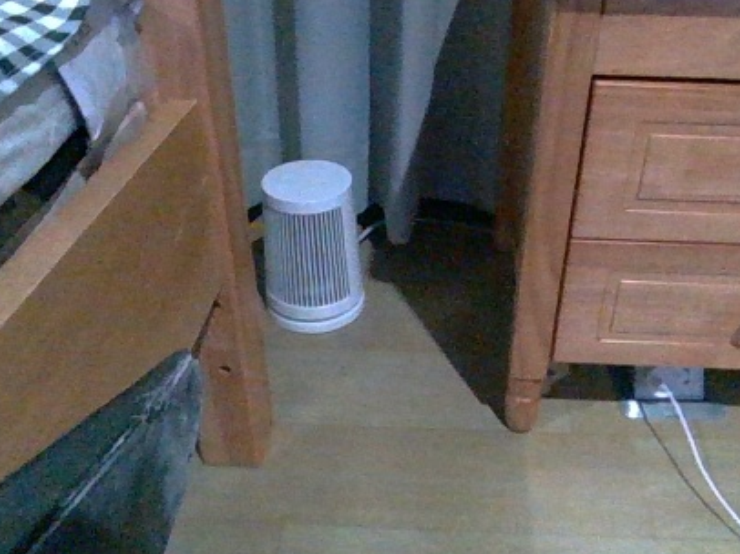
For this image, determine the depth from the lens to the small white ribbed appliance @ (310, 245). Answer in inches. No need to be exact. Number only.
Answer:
34
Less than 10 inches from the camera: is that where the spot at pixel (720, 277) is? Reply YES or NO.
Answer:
NO
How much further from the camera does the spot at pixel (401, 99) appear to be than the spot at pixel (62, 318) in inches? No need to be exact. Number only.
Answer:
21
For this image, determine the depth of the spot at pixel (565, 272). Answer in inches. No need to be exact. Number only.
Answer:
26
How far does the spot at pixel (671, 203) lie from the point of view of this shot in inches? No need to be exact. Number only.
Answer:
24
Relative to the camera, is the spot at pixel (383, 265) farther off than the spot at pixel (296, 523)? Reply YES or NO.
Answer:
YES
